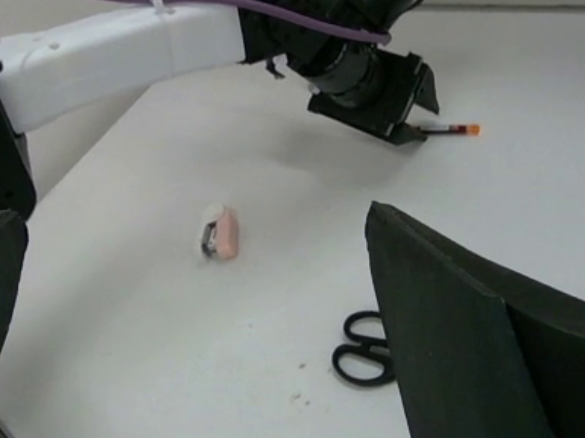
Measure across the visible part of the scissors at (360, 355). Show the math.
True size ≈ 6.1 cm
Edge pixels: (350, 315), (368, 386)
Size in the image = √((368 − 350)² + (386 − 315)²) = 73 px
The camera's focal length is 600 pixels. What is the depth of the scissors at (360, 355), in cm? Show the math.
Distance = focal length × true size / size in the image = 600 × 6.1 / 73 = 50.1 cm
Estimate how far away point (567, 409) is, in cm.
6.4
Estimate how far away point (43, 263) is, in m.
0.787
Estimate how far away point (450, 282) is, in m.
0.096
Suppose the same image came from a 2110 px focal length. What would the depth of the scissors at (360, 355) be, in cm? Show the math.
Distance = focal length × true size / size in the image = 2110 × 6.1 / 73 = 176.3 cm
